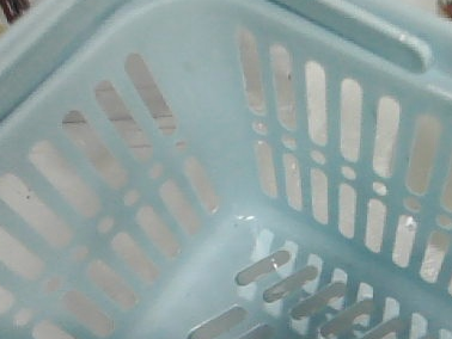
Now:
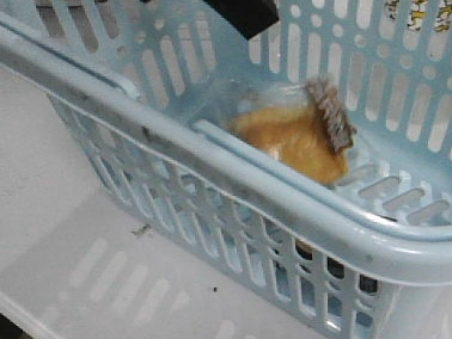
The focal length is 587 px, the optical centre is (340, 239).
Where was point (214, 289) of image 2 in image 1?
out of view
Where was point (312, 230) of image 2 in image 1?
out of view
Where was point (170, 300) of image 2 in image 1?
out of view
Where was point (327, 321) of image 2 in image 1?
out of view
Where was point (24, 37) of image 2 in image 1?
out of view
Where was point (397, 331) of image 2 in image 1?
out of view
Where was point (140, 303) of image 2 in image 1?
out of view
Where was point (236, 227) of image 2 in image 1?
out of view
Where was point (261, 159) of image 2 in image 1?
out of view
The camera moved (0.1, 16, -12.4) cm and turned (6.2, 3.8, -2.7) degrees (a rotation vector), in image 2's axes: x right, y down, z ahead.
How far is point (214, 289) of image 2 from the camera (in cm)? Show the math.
Same point in image 1: out of view, so can't triangulate
Depth by eye ≈ 41.3 cm
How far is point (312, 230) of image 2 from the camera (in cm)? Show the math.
Same point in image 1: out of view, so can't triangulate
Depth by eye ≈ 22.9 cm
